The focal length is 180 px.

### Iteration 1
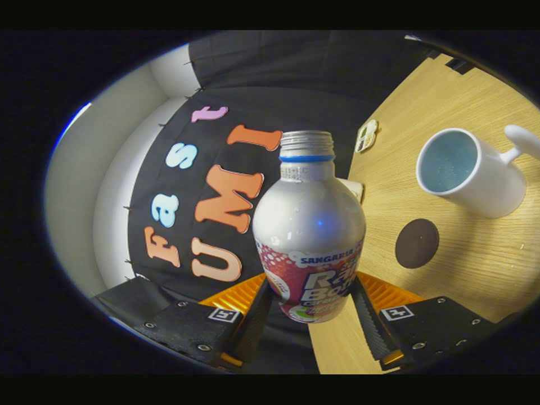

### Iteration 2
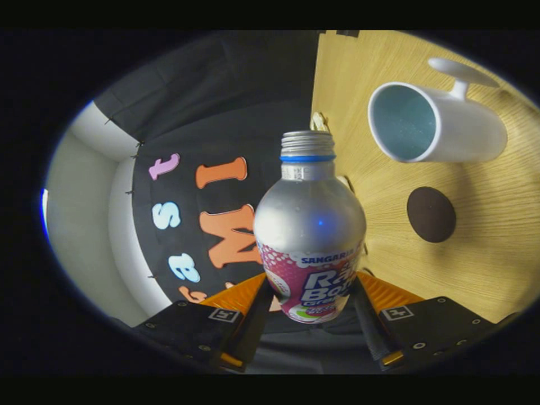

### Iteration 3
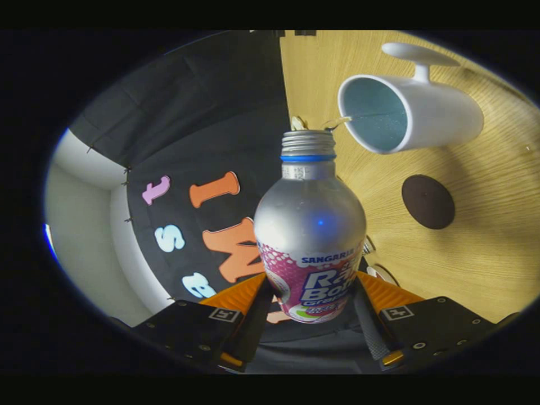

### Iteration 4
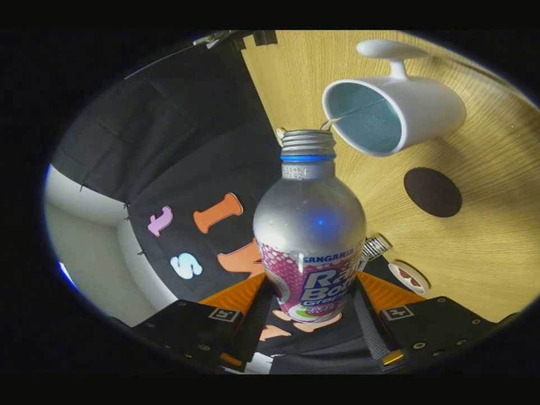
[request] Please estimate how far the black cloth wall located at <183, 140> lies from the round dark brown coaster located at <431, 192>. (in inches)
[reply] 36.2in
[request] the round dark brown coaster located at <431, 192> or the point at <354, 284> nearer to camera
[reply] The point at <354, 284>
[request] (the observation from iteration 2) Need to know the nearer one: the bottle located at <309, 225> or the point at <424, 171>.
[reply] The bottle located at <309, 225>
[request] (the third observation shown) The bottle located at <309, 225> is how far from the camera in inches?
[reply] 3.2in
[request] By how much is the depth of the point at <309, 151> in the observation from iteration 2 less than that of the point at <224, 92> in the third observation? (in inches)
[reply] 21.9in
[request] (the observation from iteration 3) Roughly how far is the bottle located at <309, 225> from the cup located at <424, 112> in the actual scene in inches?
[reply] 3.8in
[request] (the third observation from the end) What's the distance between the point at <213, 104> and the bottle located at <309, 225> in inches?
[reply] 36.1in
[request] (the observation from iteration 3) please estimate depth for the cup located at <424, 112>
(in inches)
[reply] 2.4in
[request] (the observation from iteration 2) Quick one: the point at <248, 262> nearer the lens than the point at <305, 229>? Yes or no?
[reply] No
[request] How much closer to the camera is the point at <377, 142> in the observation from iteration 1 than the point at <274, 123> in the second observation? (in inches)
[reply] 15.1in
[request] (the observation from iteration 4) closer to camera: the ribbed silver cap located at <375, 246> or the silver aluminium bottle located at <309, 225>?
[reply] The silver aluminium bottle
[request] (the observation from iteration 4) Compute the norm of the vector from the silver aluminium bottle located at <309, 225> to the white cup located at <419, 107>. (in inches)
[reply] 4.0in
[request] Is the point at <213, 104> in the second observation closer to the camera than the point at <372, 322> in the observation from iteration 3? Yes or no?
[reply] No
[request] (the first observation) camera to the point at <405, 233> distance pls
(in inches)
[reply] 8.2in
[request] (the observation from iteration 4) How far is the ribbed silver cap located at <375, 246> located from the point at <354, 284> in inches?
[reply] 14.3in
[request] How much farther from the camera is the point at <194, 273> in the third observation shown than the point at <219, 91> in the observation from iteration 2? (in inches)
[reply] 4.6in
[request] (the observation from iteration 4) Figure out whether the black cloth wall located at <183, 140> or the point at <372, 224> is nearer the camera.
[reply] The point at <372, 224>
